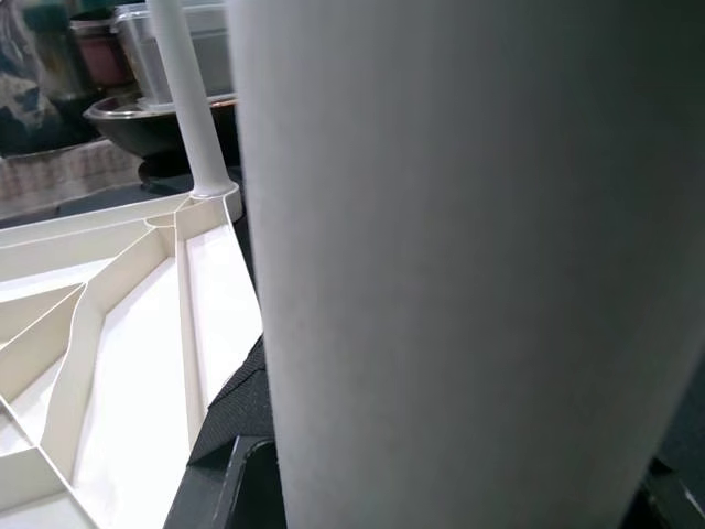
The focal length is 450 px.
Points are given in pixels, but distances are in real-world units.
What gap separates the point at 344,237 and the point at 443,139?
0.015 metres

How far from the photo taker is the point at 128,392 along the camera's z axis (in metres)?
0.254

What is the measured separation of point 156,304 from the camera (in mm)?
329

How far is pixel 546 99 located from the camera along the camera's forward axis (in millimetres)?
39

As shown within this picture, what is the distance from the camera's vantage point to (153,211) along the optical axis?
45.4 centimetres

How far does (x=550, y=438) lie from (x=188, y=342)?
0.823 feet

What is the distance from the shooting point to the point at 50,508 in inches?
7.66

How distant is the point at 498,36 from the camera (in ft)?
0.127

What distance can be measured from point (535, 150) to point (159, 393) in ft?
0.851

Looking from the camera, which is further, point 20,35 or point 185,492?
point 20,35

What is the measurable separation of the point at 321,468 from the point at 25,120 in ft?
3.491

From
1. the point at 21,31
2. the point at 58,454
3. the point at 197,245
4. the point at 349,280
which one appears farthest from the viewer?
the point at 21,31

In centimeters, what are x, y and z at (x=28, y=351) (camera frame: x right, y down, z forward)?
(-20.3, 5.7, 27.5)

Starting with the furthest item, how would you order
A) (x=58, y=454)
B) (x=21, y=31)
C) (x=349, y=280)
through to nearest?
(x=21, y=31), (x=58, y=454), (x=349, y=280)

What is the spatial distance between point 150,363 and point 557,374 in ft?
0.898

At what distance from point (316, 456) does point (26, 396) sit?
271 millimetres

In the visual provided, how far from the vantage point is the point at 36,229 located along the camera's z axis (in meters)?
0.416

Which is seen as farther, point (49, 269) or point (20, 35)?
point (20, 35)

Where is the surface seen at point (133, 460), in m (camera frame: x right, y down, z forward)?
(-0.106, 0.097, 0.213)

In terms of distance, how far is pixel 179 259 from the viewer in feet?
1.136

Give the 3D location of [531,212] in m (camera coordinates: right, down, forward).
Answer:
(0.017, -0.005, 0.043)

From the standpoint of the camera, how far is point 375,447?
0.187 ft

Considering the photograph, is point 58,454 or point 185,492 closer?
point 185,492
